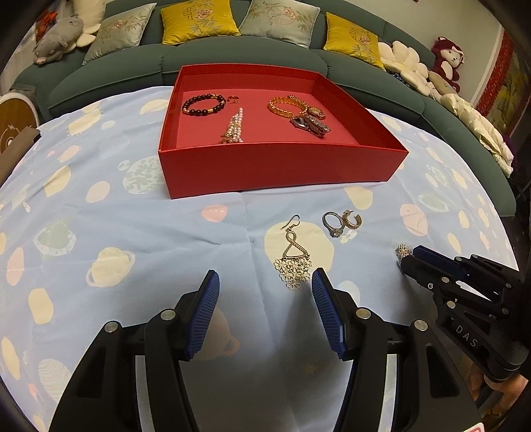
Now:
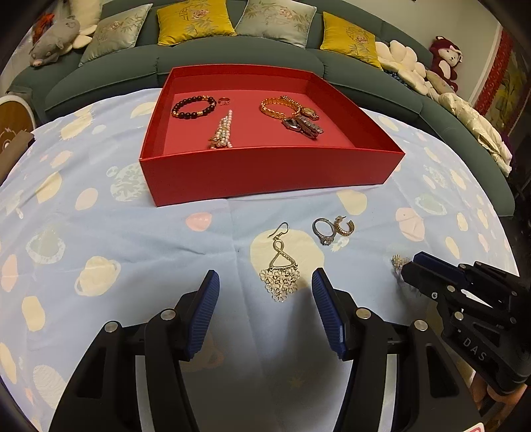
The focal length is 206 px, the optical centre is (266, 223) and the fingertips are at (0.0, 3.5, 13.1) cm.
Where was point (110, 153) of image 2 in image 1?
[121, 148]
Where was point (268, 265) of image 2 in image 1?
[282, 255]
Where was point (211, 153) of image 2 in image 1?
[225, 147]
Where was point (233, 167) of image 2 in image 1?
[245, 161]
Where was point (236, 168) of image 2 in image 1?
[250, 162]
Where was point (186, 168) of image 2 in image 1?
[203, 161]
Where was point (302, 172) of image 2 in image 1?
[312, 168]
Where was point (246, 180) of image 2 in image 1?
[259, 174]
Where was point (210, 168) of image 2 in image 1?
[224, 162]
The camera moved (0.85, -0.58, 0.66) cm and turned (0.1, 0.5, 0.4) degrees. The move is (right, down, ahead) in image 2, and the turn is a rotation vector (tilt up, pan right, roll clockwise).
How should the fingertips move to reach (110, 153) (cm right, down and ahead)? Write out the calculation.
Match in image 1: (121, 148)
Lens distortion: too large to triangulate
Depth ≈ 17.5 cm
Right of the camera ≈ -17.8 cm
Down from the camera ≈ -8.0 cm
From the fingertips = (right, down, depth) − fingertips = (-17.8, -8.0, 17.5) − (0.0, 3.5, 13.1) = (-17.8, -11.5, 4.4) cm
Between the fingers? no
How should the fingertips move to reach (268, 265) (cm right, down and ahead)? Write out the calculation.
Match in image 1: (282, 255)
Lens distortion: small
Corrected for the turn = (282, 255) rotated by (-0.1, -0.5, -0.4) degrees = (280, 255)
Shift in x = 280 − 268 = 12 px
Pixels from centre = 280 − 266 = 14 px
Depth = (focal length × move right − pixels from centre × move ahead) ÷ shift = (206 × 0.85 − 14 × 0.66) ÷ 12 = (175.1 − 9.24) ÷ 12 = 165.86 ÷ 12 = 13.8 cm
Right of the camera = (x − centre x) × depth ÷ focal length = (268 − 266) × 13.8 ÷ 206 = 0.1 cm
Down from the camera = (y − centre y) × depth ÷ focal length = (265 − 223) × 13.8 ÷ 206 = 2.8 cm
From the fingertips = (right, down, depth) − fingertips = (0.1, 2.8, 13.8) − (0.0, 3.5, 13.1) = (0.1, -0.7, 0.7) cm
Between the fingers? maybe
